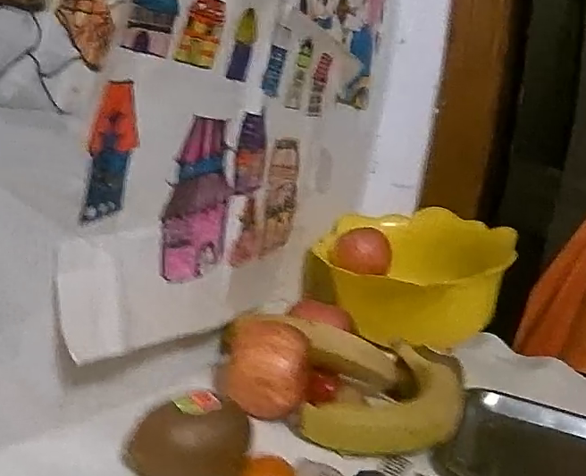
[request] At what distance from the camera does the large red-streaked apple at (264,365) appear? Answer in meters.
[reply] Roughly 0.429 m.
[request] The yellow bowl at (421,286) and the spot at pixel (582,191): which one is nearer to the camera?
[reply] Closer: the yellow bowl at (421,286)
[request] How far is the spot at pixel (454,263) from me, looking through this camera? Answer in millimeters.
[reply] The depth is 769 mm.
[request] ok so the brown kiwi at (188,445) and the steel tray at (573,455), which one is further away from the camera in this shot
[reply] The steel tray is further.
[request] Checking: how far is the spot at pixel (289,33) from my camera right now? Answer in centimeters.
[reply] Maybe 53.0 cm.
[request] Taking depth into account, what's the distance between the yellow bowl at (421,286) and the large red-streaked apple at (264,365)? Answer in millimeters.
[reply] My estimate is 232 mm.
